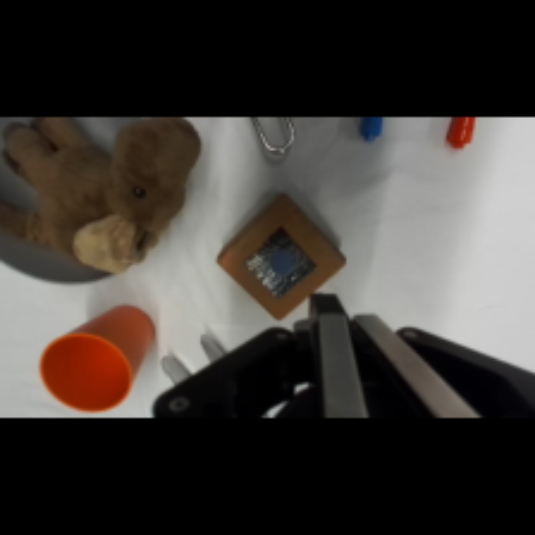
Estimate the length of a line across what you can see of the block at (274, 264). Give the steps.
Physical size ≈ 8.8 cm
Edges: (246, 290), (315, 227)
Size in the image = sqrt((315 - 246)^2 + (290 - 227)^2) = 93 px
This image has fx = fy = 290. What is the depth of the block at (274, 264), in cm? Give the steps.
Depth = focal length * physical size / size in the image = 290 * 8.8 / 93 = 27.4 cm
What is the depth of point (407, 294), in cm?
31.9
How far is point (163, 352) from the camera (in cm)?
33.7
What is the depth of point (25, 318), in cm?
32.5
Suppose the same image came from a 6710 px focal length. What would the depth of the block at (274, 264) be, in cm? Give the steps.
Depth = focal length * physical size / size in the image = 6710 * 8.8 / 93 = 634.9 cm
